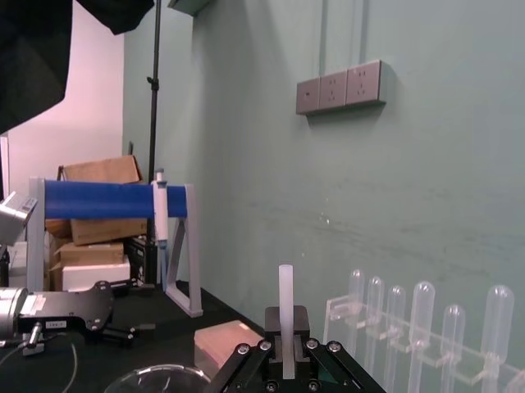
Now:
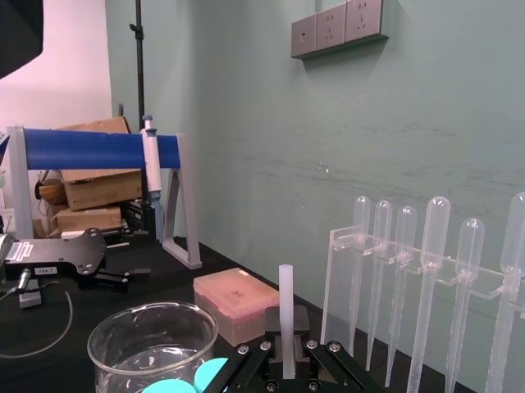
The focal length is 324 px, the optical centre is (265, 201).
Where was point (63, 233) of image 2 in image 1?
[65, 268]
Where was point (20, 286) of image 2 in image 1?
[31, 341]
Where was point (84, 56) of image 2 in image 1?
[100, 96]
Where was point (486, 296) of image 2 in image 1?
[468, 381]
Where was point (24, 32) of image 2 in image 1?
[50, 81]
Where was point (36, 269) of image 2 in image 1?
[47, 323]
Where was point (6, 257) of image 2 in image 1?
[21, 311]
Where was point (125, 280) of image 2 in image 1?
[130, 336]
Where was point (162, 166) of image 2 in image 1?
[169, 216]
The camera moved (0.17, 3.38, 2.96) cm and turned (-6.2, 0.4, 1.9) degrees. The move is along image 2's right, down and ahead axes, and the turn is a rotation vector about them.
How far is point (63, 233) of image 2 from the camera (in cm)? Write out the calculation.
In image 1: (65, 268)
Lens distortion: small
Without the rotation = (65, 268) rotated by (6.2, -0.4, -1.9) degrees = (67, 239)
Parallax in y = 239 - 233 = 6 px, too small to triangulate
Estimated depth ~ 157.3 cm
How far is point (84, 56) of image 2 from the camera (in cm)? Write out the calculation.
In image 1: (100, 96)
Lens distortion: small
Without the rotation = (100, 96) rotated by (6.2, -0.4, -1.9) degrees = (86, 61)
Parallax in y = 61 - 56 = 5 px, too small to triangulate
Estimated depth ~ 222.2 cm
